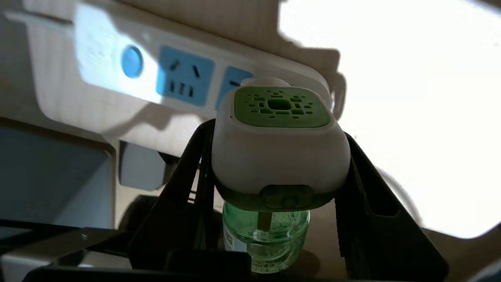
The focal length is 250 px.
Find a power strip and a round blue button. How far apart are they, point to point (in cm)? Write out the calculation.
Power strip: at (148, 58), depth ≈ 17.2 cm
Round blue button: at (131, 54), depth ≈ 17.1 cm
Offset in the image plane ≈ 1.2 cm
Depth offset = 17.2 − 17.1 = 0.1 cm
Distance = √(offset in the image plane² + depth offset²) = √(1.2² + 0.1²) = 1.2 cm
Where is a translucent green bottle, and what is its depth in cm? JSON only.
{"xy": [272, 243], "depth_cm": 11.9}
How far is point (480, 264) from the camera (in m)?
1.05
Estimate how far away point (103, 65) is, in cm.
17.6
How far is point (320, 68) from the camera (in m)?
0.20
